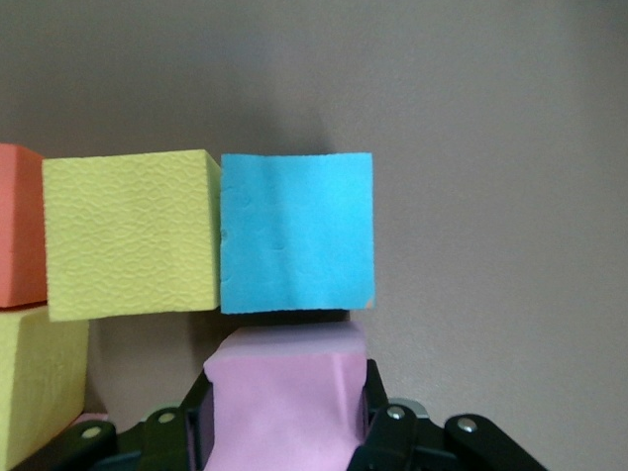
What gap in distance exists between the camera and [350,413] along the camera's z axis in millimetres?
130

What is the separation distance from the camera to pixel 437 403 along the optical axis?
0.669 ft

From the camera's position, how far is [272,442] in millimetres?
131

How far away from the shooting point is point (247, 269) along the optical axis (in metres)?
0.14

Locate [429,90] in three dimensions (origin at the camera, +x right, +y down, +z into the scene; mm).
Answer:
(64, -81, 211)

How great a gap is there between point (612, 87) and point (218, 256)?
0.24 metres

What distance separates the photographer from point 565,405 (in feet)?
0.68

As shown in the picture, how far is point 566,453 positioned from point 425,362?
0.304 ft

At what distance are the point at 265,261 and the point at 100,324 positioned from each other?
11.3cm

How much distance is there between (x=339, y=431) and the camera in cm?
12.9

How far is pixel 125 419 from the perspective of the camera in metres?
0.20

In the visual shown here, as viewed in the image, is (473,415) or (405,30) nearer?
(473,415)

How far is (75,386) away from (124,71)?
0.16 meters

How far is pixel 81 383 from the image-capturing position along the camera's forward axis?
19.2cm

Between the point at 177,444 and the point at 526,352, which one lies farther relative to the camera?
the point at 526,352

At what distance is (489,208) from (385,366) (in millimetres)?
103

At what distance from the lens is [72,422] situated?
185 mm

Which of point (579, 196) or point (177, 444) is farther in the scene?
point (579, 196)

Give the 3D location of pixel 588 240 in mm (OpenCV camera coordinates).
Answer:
(154, 3, 211)

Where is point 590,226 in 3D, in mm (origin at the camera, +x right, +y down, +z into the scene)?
(155, -5, 212)

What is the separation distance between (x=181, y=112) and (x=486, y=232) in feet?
0.58
